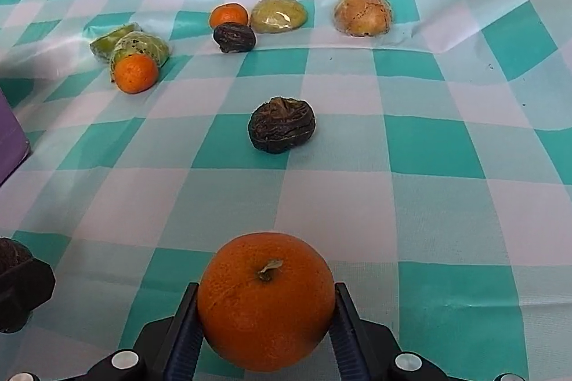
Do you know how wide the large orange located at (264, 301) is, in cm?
around 4.0 centimeters
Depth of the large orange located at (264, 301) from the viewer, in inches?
around 3.7 inches
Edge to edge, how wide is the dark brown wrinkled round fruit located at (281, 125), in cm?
around 3.9 centimeters
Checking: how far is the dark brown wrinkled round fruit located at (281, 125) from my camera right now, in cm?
around 19.3 centimeters
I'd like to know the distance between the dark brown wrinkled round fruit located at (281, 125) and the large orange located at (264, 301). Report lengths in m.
around 0.122 meters
